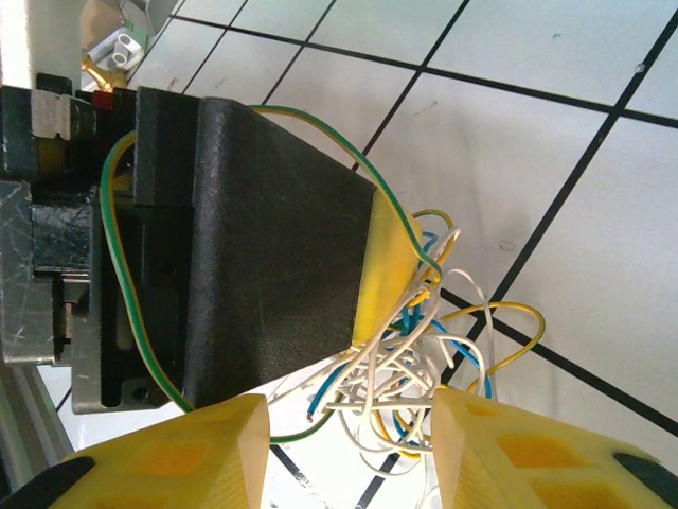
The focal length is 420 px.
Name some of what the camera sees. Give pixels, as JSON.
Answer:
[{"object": "cables", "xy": [408, 366]}, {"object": "green-yellow wire", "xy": [118, 263]}]

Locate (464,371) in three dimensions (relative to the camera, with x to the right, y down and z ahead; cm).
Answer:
(4.9, 4.4, 16.3)

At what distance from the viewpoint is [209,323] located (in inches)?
3.00

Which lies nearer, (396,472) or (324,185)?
(324,185)

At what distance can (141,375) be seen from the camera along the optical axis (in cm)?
8.3

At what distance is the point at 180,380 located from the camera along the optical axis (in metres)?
0.084

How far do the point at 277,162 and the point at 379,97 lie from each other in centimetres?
18.1

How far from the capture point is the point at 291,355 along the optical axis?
85 millimetres

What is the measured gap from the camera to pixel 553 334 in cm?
15.2

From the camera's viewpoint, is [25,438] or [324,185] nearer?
[324,185]

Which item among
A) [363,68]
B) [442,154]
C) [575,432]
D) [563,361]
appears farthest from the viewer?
[363,68]

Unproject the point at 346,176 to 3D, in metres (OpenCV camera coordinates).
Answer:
(0.002, -0.016, 0.080)

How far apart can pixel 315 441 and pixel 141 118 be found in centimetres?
15.4

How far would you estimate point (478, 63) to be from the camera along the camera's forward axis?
0.210 metres

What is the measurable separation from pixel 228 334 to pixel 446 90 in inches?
7.31

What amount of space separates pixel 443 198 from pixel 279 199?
5.26 inches

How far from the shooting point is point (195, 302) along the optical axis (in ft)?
0.252

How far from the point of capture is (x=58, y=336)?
0.090m
